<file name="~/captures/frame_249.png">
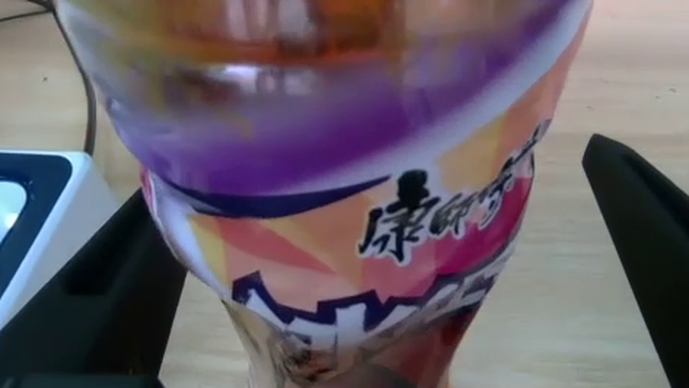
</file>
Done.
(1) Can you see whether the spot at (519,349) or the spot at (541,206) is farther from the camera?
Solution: the spot at (541,206)
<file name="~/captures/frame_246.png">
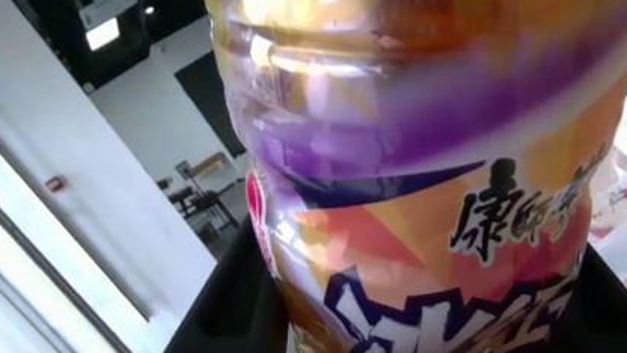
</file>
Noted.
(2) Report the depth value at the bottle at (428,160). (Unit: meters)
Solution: Close to 0.061m.
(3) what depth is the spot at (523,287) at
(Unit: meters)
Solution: Maybe 0.073m.
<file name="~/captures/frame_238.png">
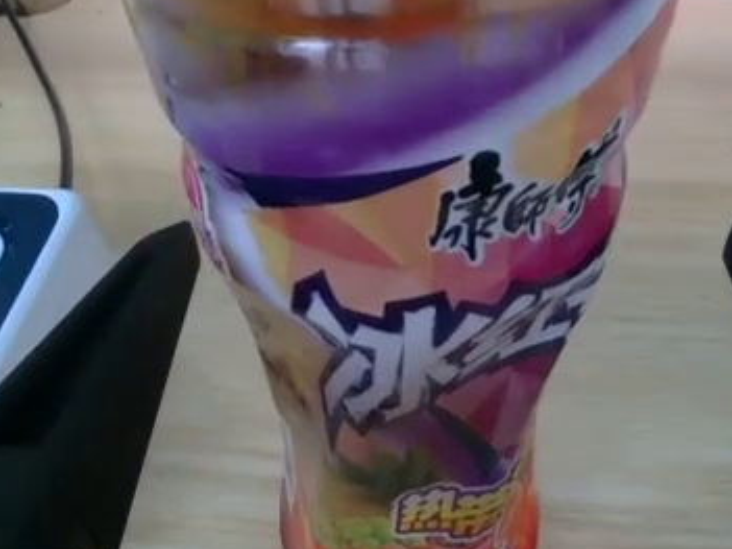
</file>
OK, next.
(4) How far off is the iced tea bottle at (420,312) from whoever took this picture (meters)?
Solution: I'd estimate 0.075m.
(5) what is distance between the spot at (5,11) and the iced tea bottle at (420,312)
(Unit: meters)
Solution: 0.503m or so.
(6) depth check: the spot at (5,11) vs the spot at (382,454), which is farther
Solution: The spot at (5,11) is farther.
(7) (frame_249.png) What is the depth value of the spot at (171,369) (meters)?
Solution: It's about 0.195m away.
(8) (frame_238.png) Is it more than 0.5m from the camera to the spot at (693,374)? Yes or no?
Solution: No
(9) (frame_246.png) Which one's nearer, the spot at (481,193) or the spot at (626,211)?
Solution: The closer one is the spot at (481,193).
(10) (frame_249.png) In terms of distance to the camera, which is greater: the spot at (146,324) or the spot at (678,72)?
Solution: I think the spot at (678,72).
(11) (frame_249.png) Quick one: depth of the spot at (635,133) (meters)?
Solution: 0.292m, roughly.
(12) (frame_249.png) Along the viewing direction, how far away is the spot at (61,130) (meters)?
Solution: Its depth is about 0.310m.
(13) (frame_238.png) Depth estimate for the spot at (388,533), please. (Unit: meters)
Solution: Close to 0.124m.
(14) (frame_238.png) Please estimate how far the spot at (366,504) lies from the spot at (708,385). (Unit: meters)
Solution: Looks like 0.161m.
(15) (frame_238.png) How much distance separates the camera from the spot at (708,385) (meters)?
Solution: About 0.228m from the camera.
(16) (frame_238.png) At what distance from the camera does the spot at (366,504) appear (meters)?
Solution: Roughly 0.117m from the viewpoint.
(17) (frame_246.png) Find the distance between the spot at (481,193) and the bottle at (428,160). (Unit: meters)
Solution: Looks like 0.009m.
